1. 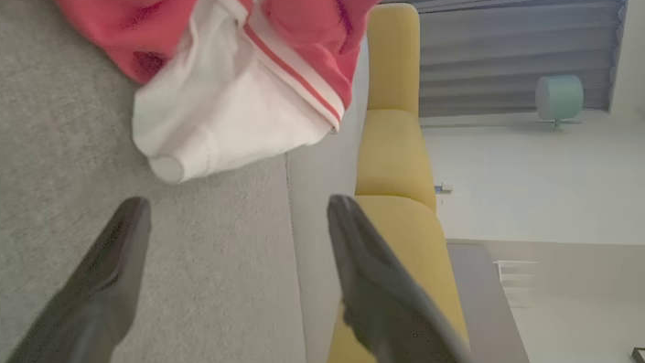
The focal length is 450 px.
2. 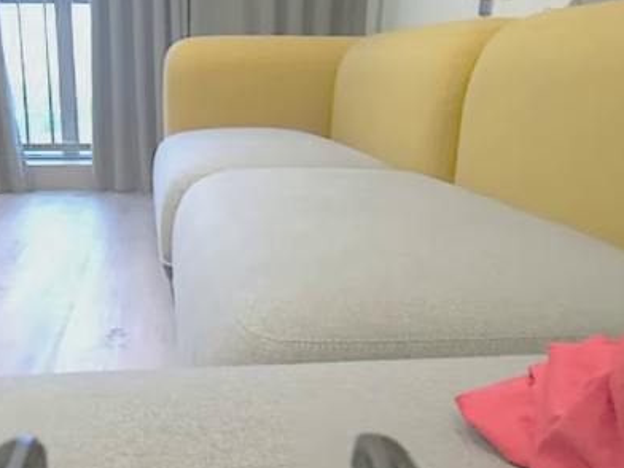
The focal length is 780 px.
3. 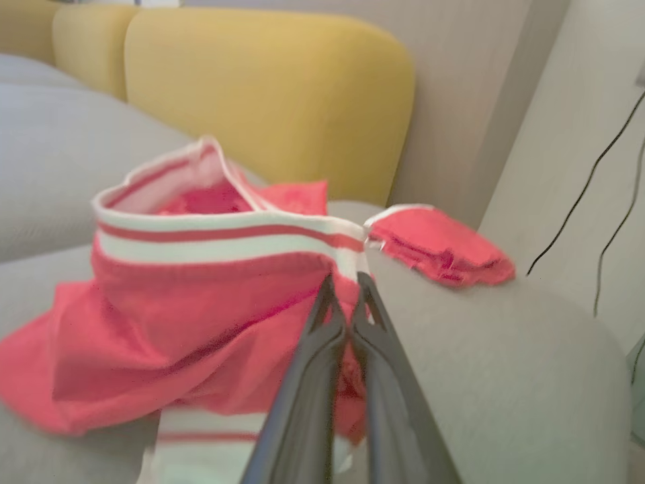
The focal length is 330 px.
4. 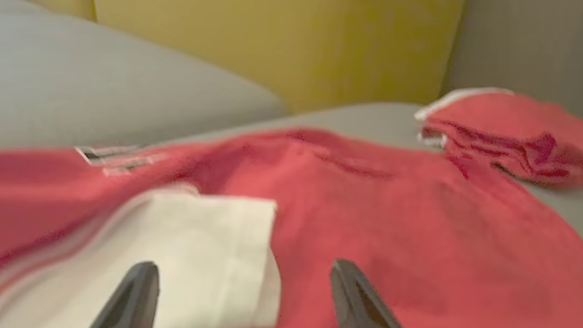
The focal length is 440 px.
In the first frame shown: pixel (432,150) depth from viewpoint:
3.17 m
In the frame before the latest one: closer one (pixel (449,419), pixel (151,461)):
Pixel (151,461)
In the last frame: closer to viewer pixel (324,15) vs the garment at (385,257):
The garment at (385,257)
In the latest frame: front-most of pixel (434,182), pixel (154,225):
Pixel (154,225)
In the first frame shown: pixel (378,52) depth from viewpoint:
2.81 m
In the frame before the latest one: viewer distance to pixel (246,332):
0.14 m
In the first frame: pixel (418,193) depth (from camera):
1.89 m
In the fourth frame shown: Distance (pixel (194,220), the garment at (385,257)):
0.09 m
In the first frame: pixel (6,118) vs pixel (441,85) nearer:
Pixel (6,118)
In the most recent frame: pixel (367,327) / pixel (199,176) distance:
0.15 m
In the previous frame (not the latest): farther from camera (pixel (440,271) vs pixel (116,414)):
Pixel (440,271)
